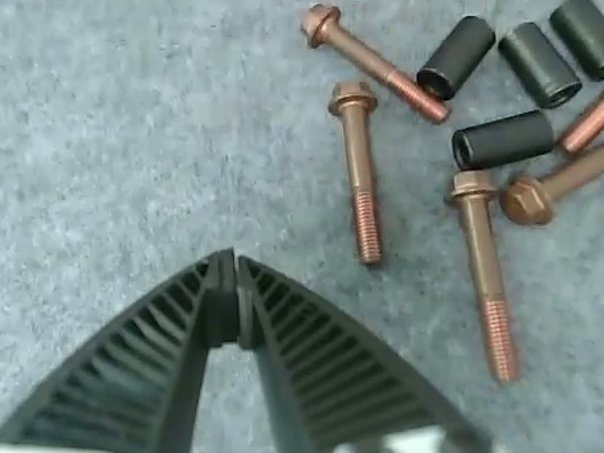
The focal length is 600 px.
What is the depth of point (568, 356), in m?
0.21
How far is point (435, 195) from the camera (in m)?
0.24
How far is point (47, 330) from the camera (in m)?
0.23
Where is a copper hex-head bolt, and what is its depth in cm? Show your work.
Pixel: (473, 190)
Edges: (469, 170), (496, 379)
Apparent size = sqrt((496 - 469)**2 + (379 - 170)**2) = 211 px
Physical size ~ 7.4 cm
Depth = focal length * physical size / apparent size = 600 * 7.4 / 211 = 21.0 cm
